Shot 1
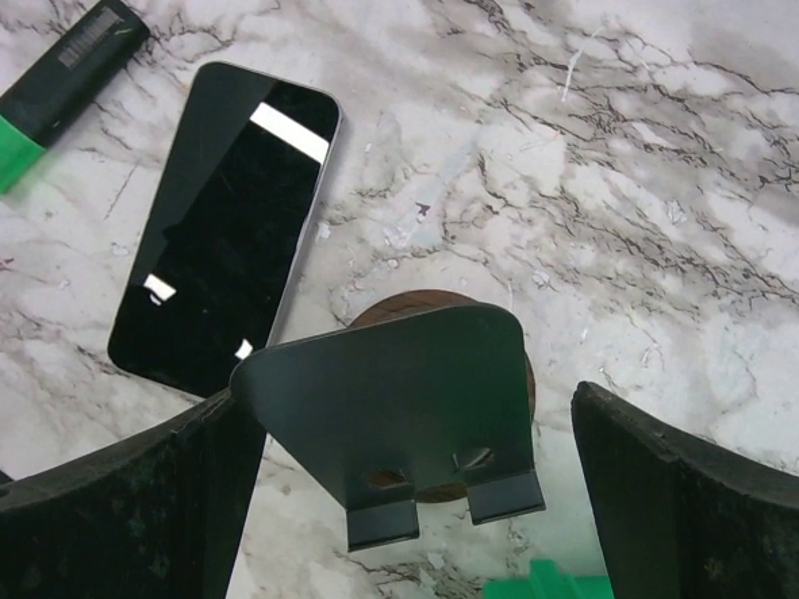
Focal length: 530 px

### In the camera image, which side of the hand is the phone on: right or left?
left

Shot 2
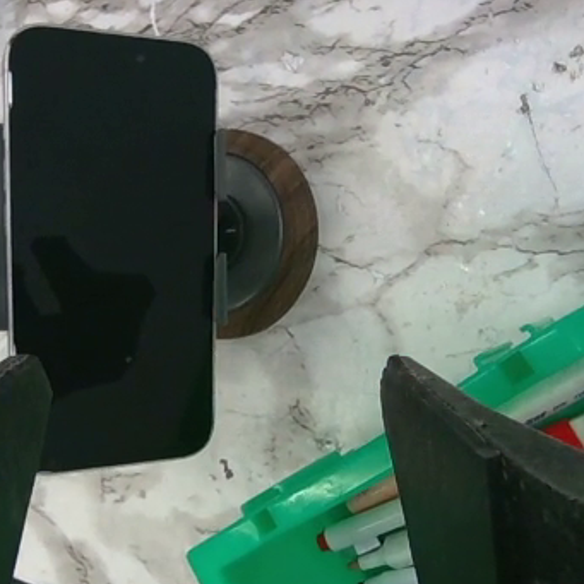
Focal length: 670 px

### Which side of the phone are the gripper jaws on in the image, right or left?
right

